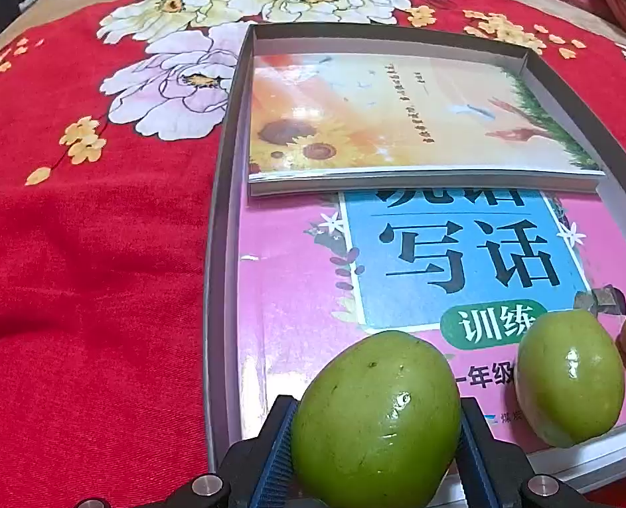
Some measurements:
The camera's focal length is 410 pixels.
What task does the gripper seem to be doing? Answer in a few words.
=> Picking or placing green fruit
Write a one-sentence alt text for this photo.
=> A gripper holds a green fruit over a shallow box containing books and another green fruit, on a red floral cloth.
How far is the large green fruit seen at (x=376, y=432) from where the picture was taken (cm)?
=> Roughly 8.5 centimetres.
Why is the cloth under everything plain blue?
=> The cloth isn't plain blue; it is red with a floral pattern.
what is distance of the grey tray seen at (x=220, y=272) to the camera
(in cm)
=> Roughly 14.4 centimetres.
